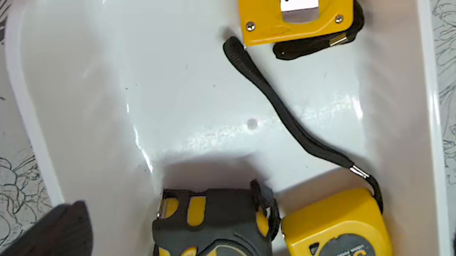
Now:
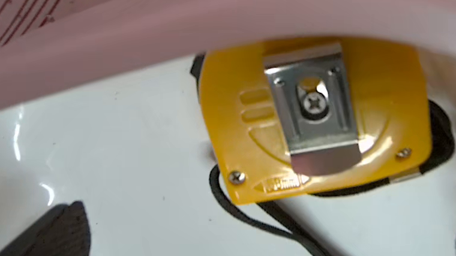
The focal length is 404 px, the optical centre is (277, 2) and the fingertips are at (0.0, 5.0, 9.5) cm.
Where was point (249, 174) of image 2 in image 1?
[257, 24]
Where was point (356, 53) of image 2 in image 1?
out of view
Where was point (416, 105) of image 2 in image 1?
out of view
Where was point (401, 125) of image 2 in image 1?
[339, 0]
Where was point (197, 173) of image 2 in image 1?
[211, 49]
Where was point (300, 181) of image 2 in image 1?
[286, 28]
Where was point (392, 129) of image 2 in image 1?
[334, 2]
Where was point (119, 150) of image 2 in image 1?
[164, 27]
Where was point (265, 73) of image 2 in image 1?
out of view
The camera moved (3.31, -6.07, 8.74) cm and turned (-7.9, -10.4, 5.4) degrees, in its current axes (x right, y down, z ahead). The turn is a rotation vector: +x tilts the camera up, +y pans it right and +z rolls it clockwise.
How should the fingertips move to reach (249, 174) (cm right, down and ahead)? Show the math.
In image 1: (257, 24)
Lens distortion: small
Corrected for the turn = (257, 24) rotated by (7.9, 10.4, -5.4) degrees = (330, -34)
Parallax in y = -34 - 174 = -208 px
Pixels from centre = -34 - 2 = -36 px
Depth = (focal length * move down - pixels from centre * move ahead) / parallax = (404 * (-6.07) - (-36) * 8.74) / (-208) = (-2452.28 - (-314.64)) / (-208) = -2137.64 / (-208) = 10.3 cm
Right of the camera ≈ -0.7 cm
Down from the camera ≈ 4.1 cm
Offset = (right, down, depth) - fingertips = (-0.7, 4.1, 10.3) - (0.0, 5.0, 9.5) = (-0.7, -0.9, 0.8) cm
Between the fingers? maybe
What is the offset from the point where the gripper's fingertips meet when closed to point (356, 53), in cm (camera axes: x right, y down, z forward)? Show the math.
In image 1: out of view, so can't triangulate
Estimated depth ≈ 9.3 cm
Right of the camera = (x - centre x) * depth / focal length = (356 - 277) * 9.3 / 404 = 1.8 cm
Down from the camera = (y - centre y) * depth / focal length = (53 - 2) * 9.3 / 404 = 1.2 cm
Offset = (right, down, depth) - fingertips = (1.8, 1.2, 9.3) - (0.0, 5.0, 9.5) = (1.8, -3.8, -0.2) cm
Between the fingers? no
